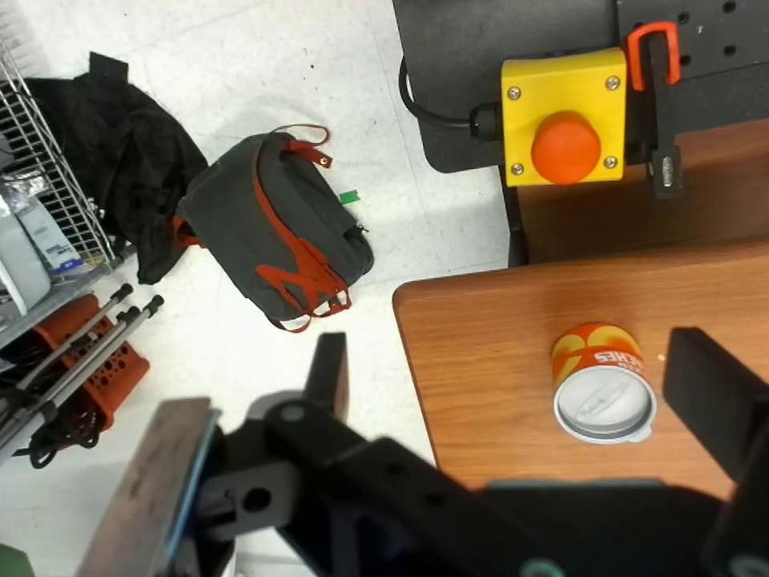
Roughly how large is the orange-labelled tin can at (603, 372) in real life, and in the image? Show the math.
True size ≈ 8.6 cm
Edge pixels: (601, 323), (607, 443)
Size in pixels = √((607 - 601)² + (443 - 323)²) = 120 px
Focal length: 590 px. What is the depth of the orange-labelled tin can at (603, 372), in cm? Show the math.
Depth = focal length · true size / size in pixels = 590 · 8.6 / 120 = 42.3 cm
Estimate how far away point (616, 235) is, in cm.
69.0
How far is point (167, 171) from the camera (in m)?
1.36
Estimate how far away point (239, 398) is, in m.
1.73
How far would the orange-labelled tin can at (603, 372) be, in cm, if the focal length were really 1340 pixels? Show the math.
Depth = focal length · true size / size in pixels = 1340 · 8.6 / 120 = 96.0 cm
